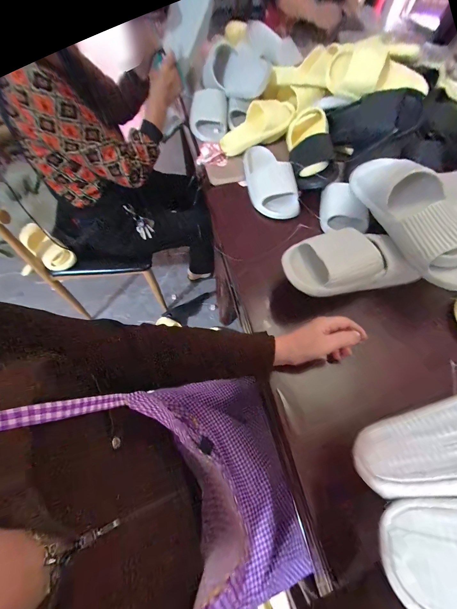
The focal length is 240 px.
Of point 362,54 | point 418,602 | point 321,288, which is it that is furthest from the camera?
point 362,54

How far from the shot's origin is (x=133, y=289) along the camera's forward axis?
129.6cm

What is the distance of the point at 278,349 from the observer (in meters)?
0.38

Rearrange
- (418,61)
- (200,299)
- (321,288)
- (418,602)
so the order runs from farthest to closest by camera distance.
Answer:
(200,299) > (418,61) > (321,288) > (418,602)

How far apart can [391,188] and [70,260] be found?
0.98 metres

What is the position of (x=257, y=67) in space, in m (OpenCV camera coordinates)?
(0.089, -0.728, 0.744)

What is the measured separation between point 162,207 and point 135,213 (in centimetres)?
9.6

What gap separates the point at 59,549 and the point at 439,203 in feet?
2.05

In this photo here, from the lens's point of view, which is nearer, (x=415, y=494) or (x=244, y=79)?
(x=415, y=494)

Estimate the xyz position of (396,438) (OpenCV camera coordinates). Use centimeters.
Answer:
(19.1, 15.3, 27.6)

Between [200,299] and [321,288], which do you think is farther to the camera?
[200,299]

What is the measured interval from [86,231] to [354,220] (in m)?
0.89

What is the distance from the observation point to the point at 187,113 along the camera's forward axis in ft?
2.67

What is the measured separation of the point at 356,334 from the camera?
36.9 centimetres

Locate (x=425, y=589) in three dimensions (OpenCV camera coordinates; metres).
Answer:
(0.153, 0.222, 0.188)

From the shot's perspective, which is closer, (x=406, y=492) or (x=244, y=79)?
(x=406, y=492)

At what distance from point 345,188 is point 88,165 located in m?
0.67

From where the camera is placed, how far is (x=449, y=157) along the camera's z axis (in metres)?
0.64

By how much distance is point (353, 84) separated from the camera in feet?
2.03

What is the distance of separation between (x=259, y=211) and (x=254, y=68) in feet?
1.69

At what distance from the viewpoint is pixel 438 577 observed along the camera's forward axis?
18.8 cm

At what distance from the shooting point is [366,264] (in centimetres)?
39.7

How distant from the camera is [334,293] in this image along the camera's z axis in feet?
1.47
